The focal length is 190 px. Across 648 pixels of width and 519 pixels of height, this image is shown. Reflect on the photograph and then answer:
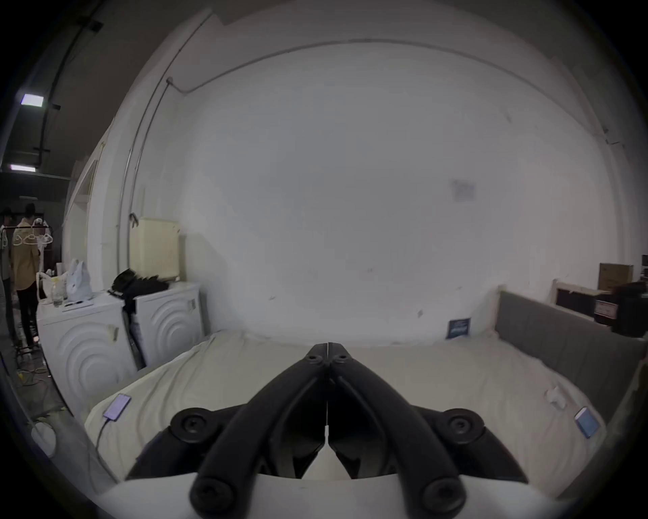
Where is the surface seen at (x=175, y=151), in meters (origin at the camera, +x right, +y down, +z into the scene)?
(-1.525, -1.111, 1.375)

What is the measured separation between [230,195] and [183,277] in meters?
0.847

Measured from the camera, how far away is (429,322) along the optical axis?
1099mm

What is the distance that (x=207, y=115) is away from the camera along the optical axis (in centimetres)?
128.9

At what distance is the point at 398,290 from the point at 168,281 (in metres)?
1.676

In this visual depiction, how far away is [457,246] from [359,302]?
73.8 centimetres

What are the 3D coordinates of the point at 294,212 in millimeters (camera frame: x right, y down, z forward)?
(-192, -308, 1211)

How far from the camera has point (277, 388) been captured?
2.55 inches

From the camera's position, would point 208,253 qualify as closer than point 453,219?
No

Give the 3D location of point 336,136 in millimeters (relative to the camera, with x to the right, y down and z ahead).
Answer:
(86, -838, 1133)

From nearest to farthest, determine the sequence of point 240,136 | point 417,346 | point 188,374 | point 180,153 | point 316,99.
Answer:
point 188,374 → point 417,346 → point 316,99 → point 240,136 → point 180,153

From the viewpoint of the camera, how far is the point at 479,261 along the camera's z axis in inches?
40.52

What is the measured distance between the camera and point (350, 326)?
1.181 metres

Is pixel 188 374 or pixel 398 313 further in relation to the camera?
pixel 398 313

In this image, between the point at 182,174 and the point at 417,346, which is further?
the point at 182,174

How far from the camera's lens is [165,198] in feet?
4.621

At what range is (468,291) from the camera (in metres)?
1.049

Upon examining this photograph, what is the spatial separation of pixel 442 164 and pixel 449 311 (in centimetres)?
98.6

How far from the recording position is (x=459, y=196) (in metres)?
1.033

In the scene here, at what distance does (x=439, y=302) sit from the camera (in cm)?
108.8

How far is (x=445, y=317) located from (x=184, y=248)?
210.5cm

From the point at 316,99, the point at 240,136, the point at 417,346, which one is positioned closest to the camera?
the point at 417,346

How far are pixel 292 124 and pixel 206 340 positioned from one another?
159.8 cm
